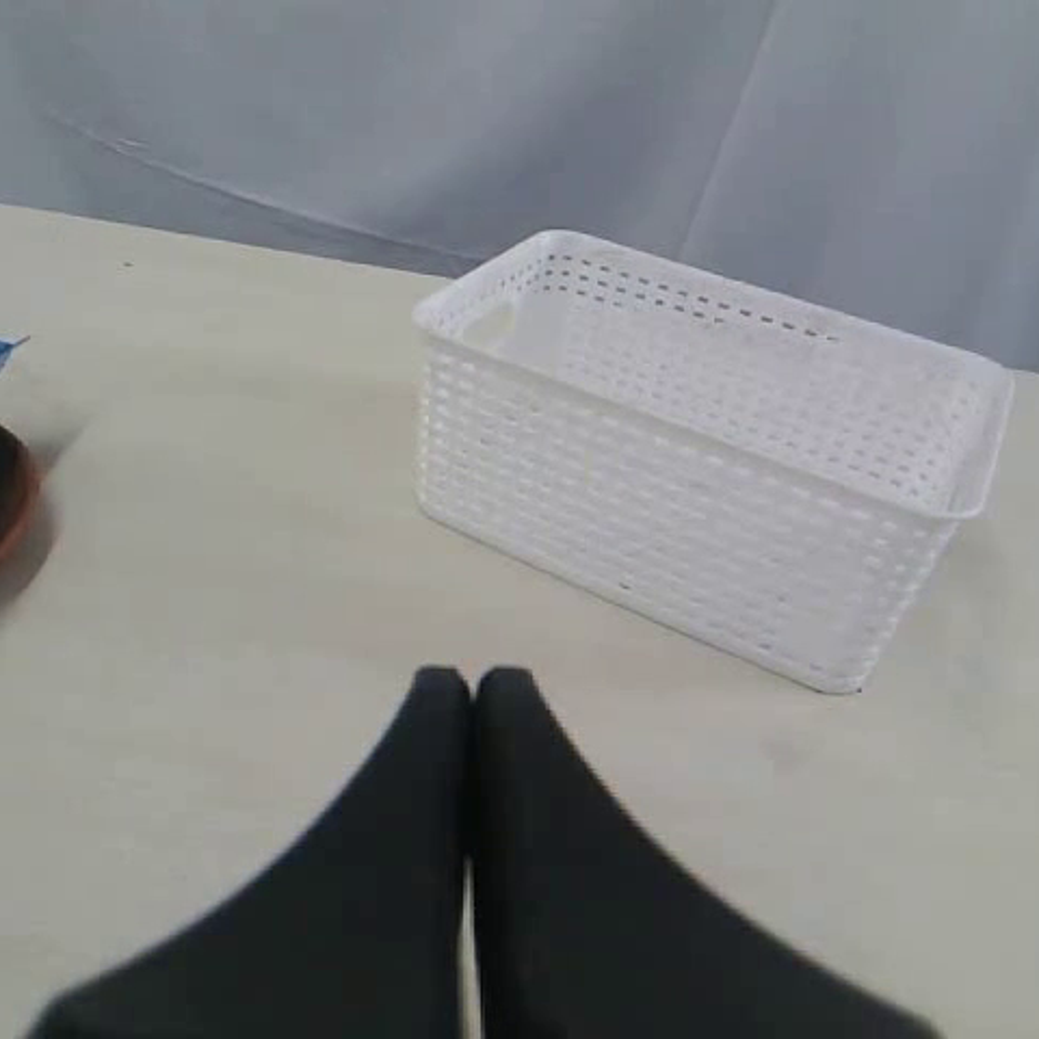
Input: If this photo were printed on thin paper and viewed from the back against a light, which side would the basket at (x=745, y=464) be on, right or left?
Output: left
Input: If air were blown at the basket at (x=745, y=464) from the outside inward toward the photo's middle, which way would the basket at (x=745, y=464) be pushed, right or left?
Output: left
